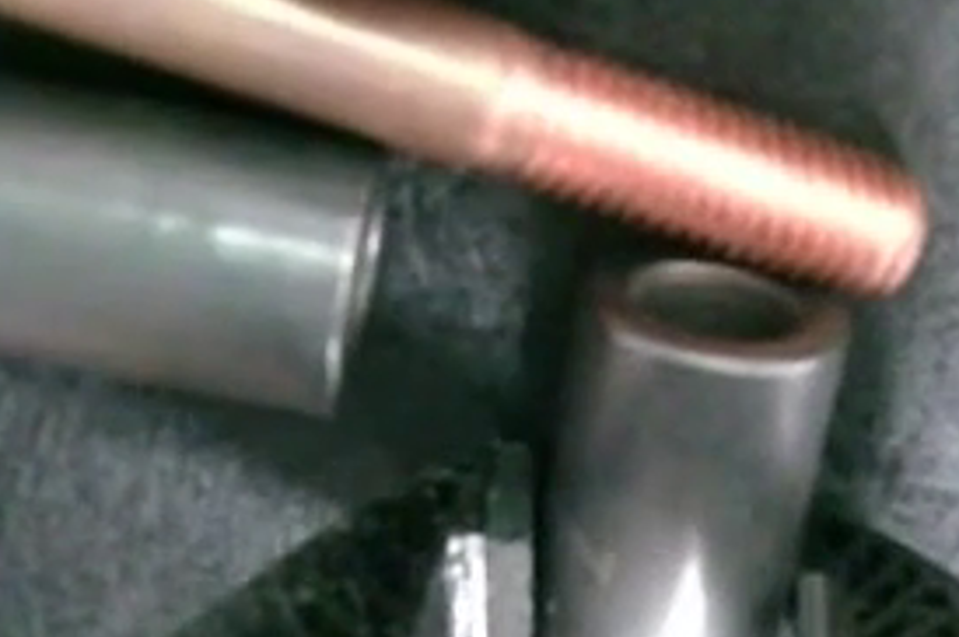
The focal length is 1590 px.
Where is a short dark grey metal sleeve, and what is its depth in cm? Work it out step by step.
Location: (673, 502)
Opposite edges: (542, 495), (798, 553)
Apparent size = sqrt((798 - 542)^2 + (553 - 495)^2) = 262 px
True size: about 2.0 cm
Depth = focal length * true size / apparent size = 1590 * 2.0 / 262 = 12.1 cm
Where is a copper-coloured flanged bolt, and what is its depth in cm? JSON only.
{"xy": [274, 12], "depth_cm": 11.8}
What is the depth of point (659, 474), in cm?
11.7
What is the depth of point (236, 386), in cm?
12.8
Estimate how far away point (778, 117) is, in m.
0.13
